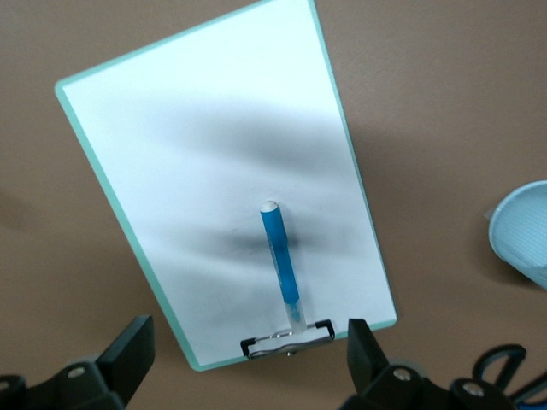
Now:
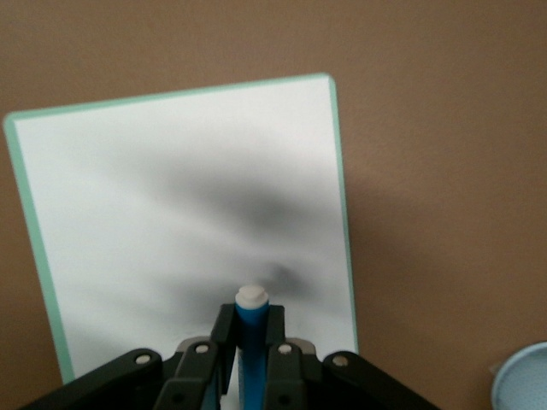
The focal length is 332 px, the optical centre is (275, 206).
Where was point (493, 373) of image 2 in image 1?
[488, 219]
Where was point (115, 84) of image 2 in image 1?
[131, 38]
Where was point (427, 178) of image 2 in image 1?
[407, 60]
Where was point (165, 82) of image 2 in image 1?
[170, 26]
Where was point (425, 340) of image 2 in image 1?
[427, 202]
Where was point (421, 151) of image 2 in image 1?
[397, 37]
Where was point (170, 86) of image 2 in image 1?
[175, 29]
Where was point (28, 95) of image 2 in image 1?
[66, 63]
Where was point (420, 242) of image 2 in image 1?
[409, 118]
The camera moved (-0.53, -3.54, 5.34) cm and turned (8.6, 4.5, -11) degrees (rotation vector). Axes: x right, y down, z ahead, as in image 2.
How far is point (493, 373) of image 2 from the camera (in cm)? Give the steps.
In image 1: (488, 219)
Lens distortion: small
With the camera's turn undone = (488, 219) rotated by (-8.6, -4.5, 11) degrees = (447, 305)
Disparity in y = 305 - 373 = -68 px
Pixels from centre = 305 - 206 = 99 px
Depth = (focal length * move down - pixels from centre * move ahead) / disparity = (332 * (-3.54) - 99 * 5.34) / (-68) = (-1175.28 - 528.66) / (-68) = -1703.94 / (-68) = 25.1 cm
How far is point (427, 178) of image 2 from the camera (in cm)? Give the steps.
In image 1: (407, 60)
Lens distortion: small
With the camera's turn undone = (407, 60) rotated by (-8.6, -4.5, 11) degrees = (391, 142)
Disparity in x = 391 - 427 = -36 px
Pixels from centre = 391 - 275 = 116 px
Depth = (focal length * move right - pixels from centre * move ahead) / disparity = (332 * (-0.53) - 116 * 5.34) / (-36) = (-175.96 - 619.44) / (-36) = -795.4 / (-36) = 22.1 cm
